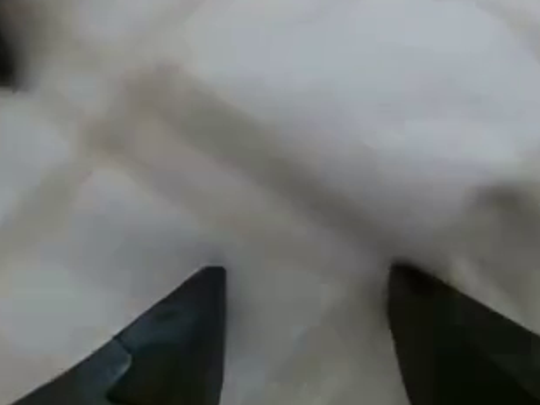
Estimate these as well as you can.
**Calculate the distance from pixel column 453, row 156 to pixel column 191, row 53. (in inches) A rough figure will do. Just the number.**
2

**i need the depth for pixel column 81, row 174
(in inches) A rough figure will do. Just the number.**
5

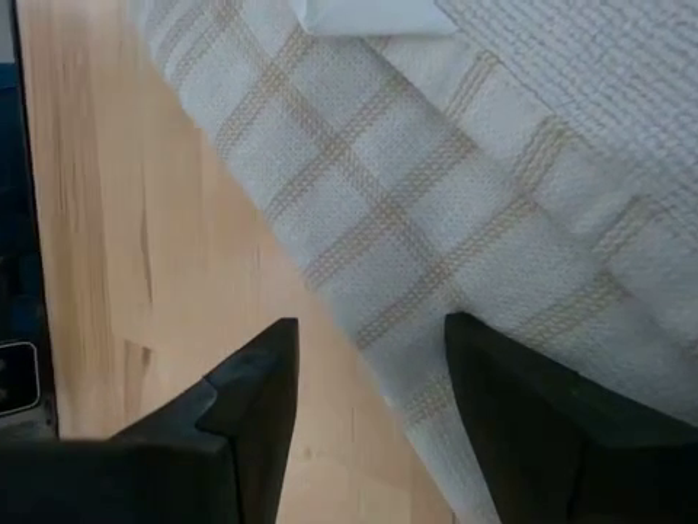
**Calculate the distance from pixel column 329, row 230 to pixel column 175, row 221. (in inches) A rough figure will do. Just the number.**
3

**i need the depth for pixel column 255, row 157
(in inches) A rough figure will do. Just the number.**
5

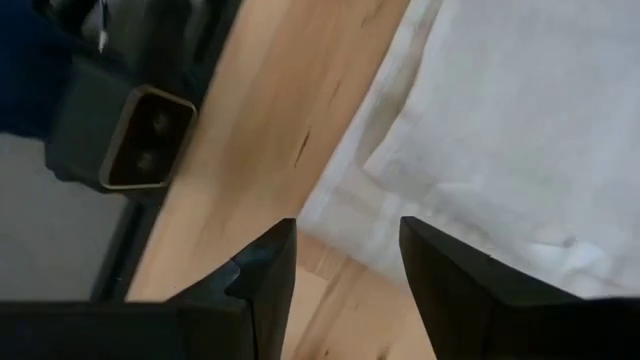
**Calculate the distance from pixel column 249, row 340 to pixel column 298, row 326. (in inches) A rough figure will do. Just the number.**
5

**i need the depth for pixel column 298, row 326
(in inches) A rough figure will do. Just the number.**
7

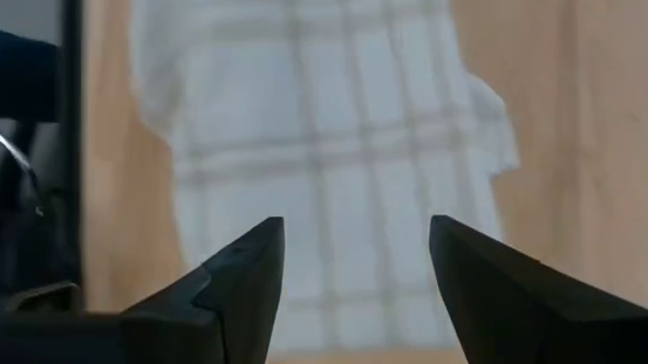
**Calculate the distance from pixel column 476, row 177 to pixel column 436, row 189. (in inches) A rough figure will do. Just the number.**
1

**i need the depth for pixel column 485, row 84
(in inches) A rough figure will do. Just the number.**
9

